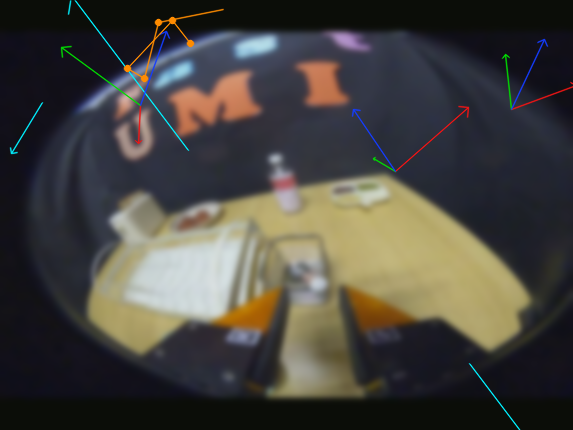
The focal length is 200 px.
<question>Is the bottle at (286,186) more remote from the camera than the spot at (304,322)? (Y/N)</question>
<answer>Y</answer>
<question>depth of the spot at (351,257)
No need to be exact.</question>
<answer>~34 centimeters</answer>
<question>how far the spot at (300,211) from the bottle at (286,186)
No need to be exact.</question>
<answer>~10 centimeters</answer>
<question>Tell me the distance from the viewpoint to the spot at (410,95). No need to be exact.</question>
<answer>~48 centimeters</answer>
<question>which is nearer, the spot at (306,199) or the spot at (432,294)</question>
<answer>the spot at (432,294)</answer>
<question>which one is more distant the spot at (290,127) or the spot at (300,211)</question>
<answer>the spot at (290,127)</answer>
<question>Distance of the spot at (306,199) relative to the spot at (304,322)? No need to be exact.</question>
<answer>~43 centimeters</answer>
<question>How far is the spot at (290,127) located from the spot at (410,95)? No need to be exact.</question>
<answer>~49 centimeters</answer>
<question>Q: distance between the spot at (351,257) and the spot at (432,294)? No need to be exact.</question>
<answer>~17 centimeters</answer>
